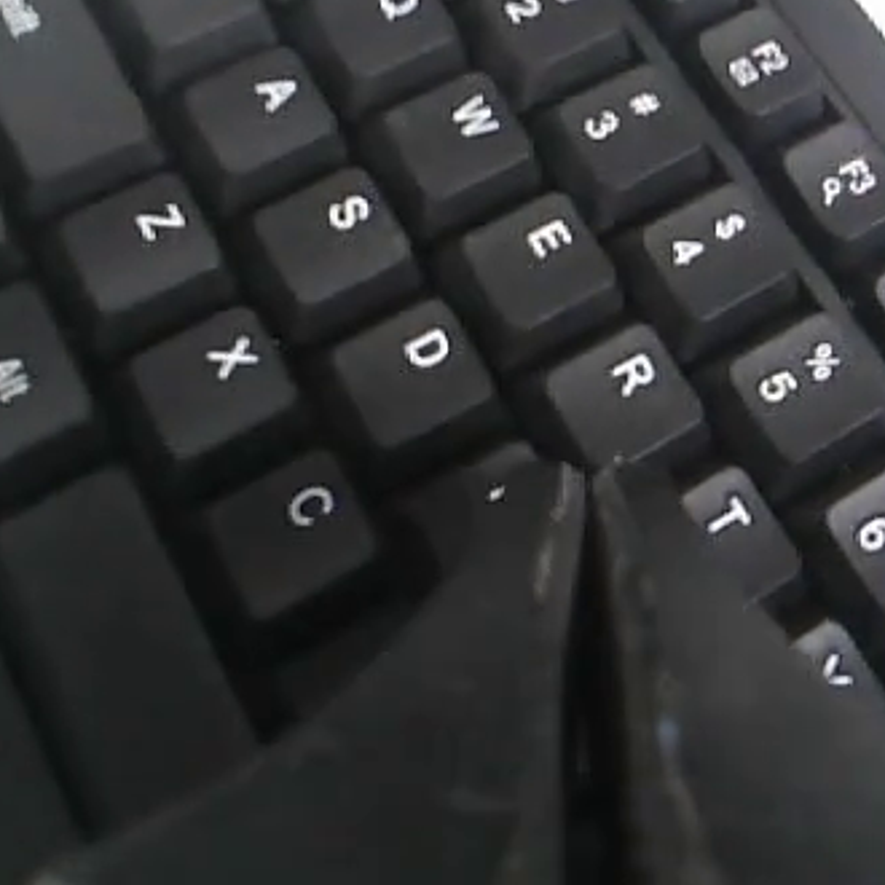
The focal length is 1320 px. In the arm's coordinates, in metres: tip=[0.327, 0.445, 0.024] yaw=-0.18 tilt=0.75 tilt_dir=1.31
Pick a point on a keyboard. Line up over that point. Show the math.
Keyboard: pixel (253, 231)
Where the gripper would land: (567, 648)
Error right in the picture ≈ -0.037 m
Error up in the picture ≈ 0.045 m
Picture right, in the arm's axes = (cos(yaw), sin(yaw)) = (cos(-0.18), sin(-0.18)) = (0.984, -0.179)
Picture up, in the arm's axes = (-sin(yaw), cos(yaw)) = (0.179, 0.984)
Move = error right × picture right + error up × picture up = -0.037 × (0.984, -0.179) + 0.045 × (0.179, 0.984) = (-0.028, 0.051) m
Target = tip + move = (0.327, 0.445) + (-0.028, 0.051) = (0.299, 0.496) m
Distance to move = √((-0.028)² + 0.051²) = 0.058 m
Lined up already (within 0.02 m)? 0.058 ≥ 0.02, so no
